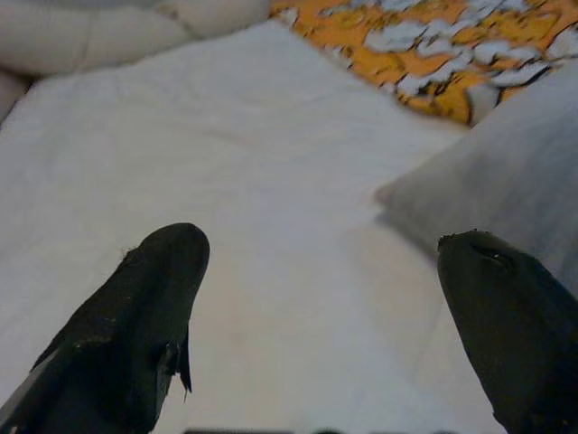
<question>the depth at point (404,115)?</question>
<answer>about 56.7 cm</answer>
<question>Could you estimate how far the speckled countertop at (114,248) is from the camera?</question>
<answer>speckled countertop not visible</answer>
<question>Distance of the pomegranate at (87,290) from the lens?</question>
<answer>not in this picture</answer>
<question>Give me the depth of point (333,402).</question>
<answer>about 27.9 cm</answer>
<question>Could you tell me how far apart point (385,248) and the pillow at (506,181) really are?</question>
<answer>about 14.2 cm</answer>
